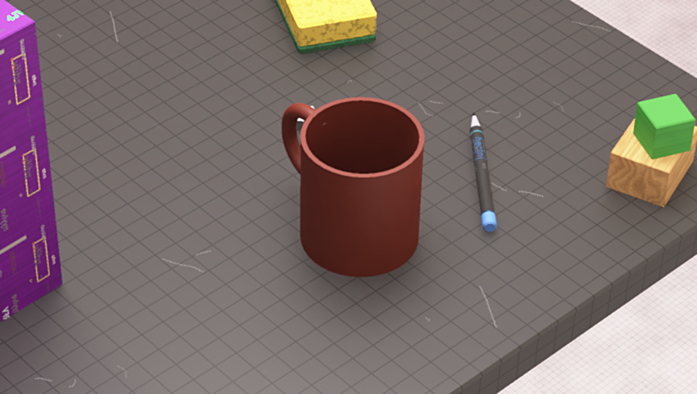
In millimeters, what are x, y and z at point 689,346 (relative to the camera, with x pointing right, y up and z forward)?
(405, -178, 2436)

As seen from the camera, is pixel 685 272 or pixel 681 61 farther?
pixel 681 61

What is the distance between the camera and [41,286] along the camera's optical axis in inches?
49.46

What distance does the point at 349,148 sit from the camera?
4.280ft

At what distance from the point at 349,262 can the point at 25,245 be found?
200 mm

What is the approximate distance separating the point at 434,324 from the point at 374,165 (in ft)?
0.40

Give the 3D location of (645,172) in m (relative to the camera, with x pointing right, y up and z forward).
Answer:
(0.192, 0.016, 1.323)

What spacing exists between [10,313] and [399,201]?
9.69 inches

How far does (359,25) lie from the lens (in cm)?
144.5

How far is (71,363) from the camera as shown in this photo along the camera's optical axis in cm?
122.2

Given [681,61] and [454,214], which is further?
[681,61]

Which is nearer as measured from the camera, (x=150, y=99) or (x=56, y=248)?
(x=56, y=248)

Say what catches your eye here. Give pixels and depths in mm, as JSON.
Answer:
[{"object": "cube", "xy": [663, 126], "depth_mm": 1305}]

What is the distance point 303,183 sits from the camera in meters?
1.26

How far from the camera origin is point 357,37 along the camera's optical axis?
1454 mm

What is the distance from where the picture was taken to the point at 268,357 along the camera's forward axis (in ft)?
4.03

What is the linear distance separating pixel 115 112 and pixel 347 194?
23.2 cm

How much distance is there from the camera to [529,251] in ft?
4.27
